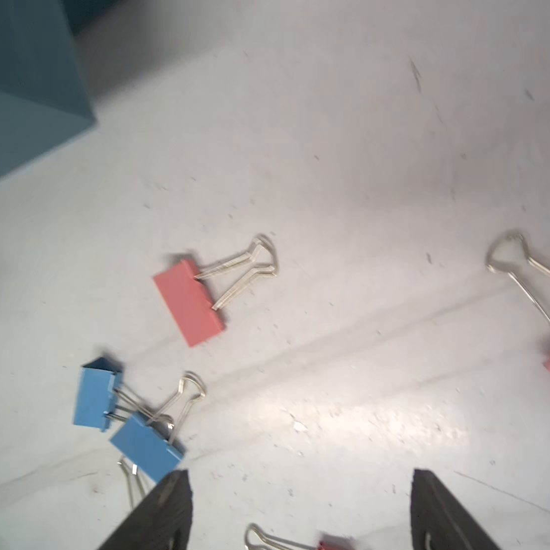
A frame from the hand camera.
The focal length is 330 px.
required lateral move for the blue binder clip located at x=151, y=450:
Left
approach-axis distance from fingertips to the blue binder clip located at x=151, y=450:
11.3 centimeters
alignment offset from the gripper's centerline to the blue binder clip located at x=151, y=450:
11.3 centimeters left, then 11.8 centimeters down
